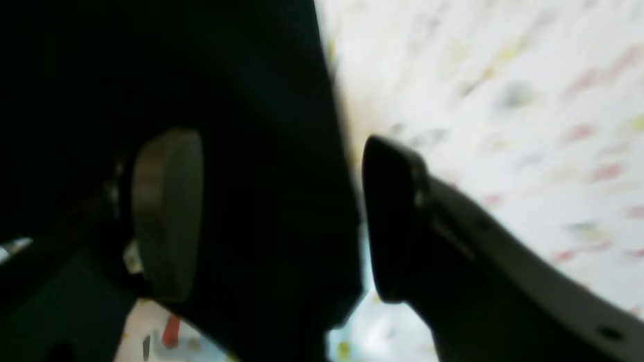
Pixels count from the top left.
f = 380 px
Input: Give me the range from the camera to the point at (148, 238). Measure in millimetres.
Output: That's 80 millimetres.
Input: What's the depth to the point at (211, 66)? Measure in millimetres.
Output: 196 millimetres or so.
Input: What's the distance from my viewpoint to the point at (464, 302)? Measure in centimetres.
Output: 7.4 centimetres from the camera.
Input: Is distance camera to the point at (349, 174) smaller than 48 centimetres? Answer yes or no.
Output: yes
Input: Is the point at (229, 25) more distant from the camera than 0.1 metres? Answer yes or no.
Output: yes
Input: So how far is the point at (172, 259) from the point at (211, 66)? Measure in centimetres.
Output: It's about 13.7 centimetres.
